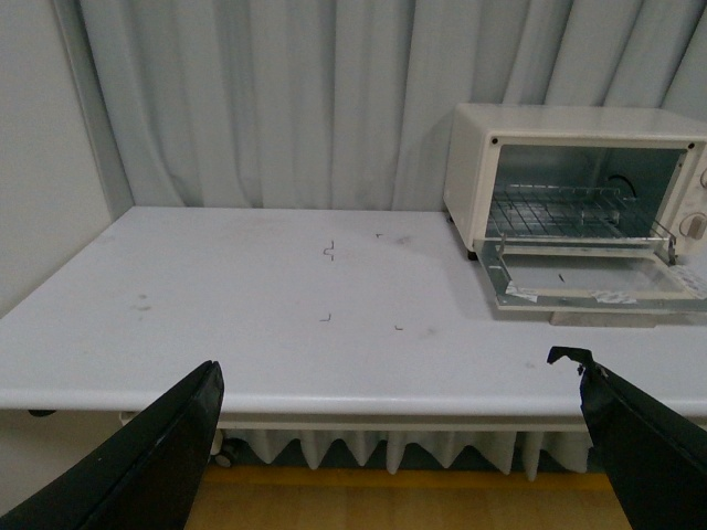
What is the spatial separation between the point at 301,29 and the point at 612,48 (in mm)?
480

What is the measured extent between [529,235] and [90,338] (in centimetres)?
60.0

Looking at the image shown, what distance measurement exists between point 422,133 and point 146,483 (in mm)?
731

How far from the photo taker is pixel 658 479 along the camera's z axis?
78 mm

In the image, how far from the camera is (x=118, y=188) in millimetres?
794

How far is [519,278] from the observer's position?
578 millimetres

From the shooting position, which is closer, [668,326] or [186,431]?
[186,431]

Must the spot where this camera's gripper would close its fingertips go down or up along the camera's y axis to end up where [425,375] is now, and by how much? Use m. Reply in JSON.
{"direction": "down", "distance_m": 0.089}

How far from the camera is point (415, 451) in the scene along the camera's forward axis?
0.96 metres

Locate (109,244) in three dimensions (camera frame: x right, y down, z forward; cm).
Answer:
(-39.7, -4.4, 71.5)

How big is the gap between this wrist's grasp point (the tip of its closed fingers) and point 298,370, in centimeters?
38.3

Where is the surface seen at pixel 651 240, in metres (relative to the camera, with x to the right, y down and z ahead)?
(0.404, -0.042, 0.592)

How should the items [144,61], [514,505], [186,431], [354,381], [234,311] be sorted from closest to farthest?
[186,431] < [354,381] < [234,311] < [144,61] < [514,505]

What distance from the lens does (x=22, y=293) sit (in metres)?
0.58

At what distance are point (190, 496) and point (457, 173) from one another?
0.67m

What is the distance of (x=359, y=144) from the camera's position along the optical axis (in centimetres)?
75.3

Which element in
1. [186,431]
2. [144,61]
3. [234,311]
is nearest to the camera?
[186,431]

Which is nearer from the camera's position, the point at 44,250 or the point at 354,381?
the point at 354,381

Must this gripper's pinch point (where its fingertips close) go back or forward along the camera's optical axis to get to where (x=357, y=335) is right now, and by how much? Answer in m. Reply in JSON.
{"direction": "forward", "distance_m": 0.419}

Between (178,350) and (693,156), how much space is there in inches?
26.80

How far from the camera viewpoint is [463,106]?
69.4cm

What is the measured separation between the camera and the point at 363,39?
2.208 feet

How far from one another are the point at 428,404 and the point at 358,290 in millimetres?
211

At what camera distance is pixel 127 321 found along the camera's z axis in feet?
1.76

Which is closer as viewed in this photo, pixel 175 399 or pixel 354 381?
pixel 175 399

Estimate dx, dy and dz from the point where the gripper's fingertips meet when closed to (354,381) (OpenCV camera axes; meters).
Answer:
(-0.008, 0.092, 0.354)

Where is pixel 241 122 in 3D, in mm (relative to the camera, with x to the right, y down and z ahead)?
(-189, -253, 745)
